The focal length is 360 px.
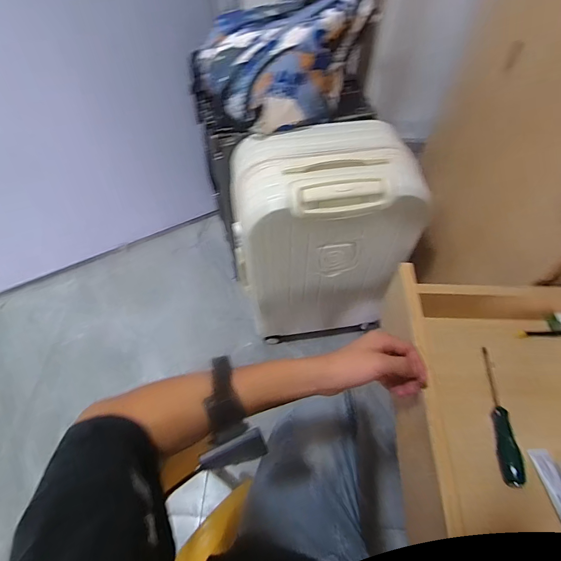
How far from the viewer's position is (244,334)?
1.253 metres

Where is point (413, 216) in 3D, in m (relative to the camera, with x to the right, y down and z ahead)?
(0.273, -0.131, 0.739)

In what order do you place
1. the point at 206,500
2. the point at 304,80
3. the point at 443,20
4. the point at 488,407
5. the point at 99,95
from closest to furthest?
the point at 488,407
the point at 304,80
the point at 443,20
the point at 206,500
the point at 99,95

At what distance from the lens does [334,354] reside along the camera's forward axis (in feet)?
1.326

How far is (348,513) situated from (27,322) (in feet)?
4.088

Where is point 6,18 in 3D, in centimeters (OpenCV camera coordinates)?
(-68.2, -65.2, 89.4)

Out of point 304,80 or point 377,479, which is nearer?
point 304,80

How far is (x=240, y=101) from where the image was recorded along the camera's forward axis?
2.581 feet

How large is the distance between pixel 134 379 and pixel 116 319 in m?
0.239

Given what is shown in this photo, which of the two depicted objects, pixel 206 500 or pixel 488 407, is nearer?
pixel 488 407

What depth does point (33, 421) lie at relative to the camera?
43.12 inches

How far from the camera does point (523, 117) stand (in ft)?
2.206

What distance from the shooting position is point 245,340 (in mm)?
1245

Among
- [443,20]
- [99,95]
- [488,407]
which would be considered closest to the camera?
[488,407]

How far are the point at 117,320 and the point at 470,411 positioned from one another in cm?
113.6

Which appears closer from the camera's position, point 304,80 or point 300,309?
point 304,80

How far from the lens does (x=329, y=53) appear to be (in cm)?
70.3

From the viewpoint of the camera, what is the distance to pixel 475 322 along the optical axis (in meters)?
0.597

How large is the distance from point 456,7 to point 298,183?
59.8 centimetres

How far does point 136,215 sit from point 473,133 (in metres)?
1.176

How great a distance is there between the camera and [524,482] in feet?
1.522

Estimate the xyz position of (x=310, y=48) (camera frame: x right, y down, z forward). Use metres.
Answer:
(0.057, -0.439, 0.681)

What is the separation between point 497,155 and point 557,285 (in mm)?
337
